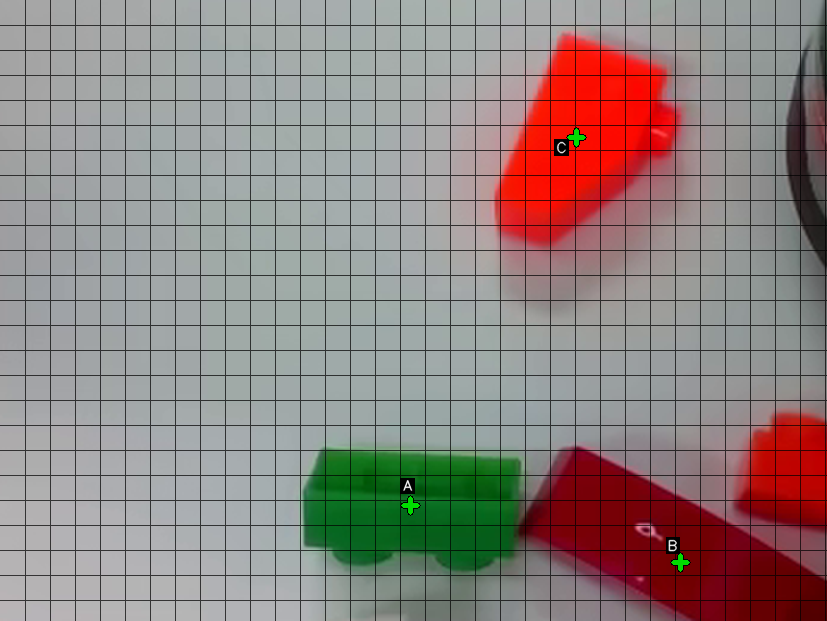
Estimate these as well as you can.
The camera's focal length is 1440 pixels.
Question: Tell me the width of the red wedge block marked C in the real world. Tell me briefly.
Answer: Roughly 20 mm.

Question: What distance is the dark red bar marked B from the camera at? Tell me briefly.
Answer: The depth is 210 mm.

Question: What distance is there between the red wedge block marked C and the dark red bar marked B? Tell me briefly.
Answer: It comes to 68 mm.

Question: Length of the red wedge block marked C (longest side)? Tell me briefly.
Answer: My estimate is 34 mm.

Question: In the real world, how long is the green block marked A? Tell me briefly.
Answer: It's about 31 mm long.

